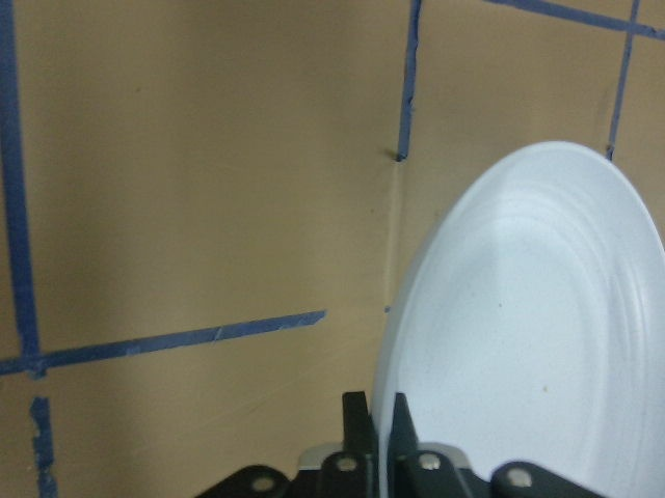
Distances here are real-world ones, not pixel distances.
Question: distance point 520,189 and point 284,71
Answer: Around 18.0 cm.

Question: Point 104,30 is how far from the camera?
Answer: Around 25.5 cm.

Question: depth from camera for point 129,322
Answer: Around 29.4 cm.

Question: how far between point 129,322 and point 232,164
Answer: Around 11.5 cm.

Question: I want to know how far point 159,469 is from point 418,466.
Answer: Around 27.0 cm.

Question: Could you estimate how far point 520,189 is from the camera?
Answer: Around 18.6 cm.

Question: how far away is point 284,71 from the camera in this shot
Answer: Around 30.3 cm.

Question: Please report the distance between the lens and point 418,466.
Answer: Around 11.1 cm.

